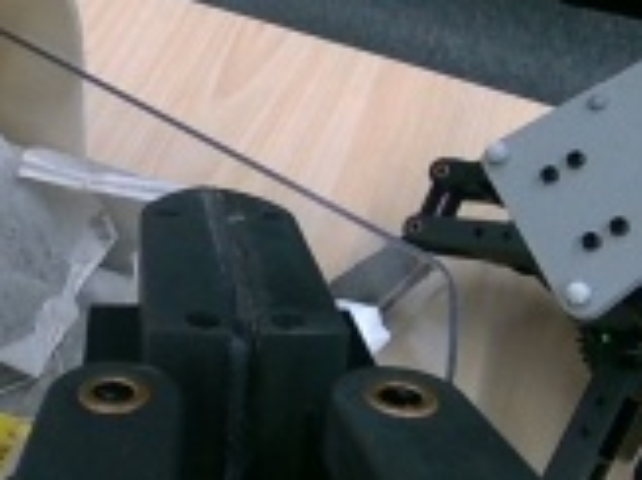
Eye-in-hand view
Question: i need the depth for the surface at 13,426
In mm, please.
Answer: That's 170 mm.

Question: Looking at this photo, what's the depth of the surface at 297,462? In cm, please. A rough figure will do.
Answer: Around 9 cm.

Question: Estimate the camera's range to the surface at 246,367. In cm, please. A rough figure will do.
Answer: I'd estimate 9 cm.

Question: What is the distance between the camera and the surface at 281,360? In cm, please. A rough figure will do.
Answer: About 9 cm from the camera.

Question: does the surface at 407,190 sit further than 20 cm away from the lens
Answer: yes

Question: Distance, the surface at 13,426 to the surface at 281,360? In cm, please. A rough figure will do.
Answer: Around 11 cm, point to point.

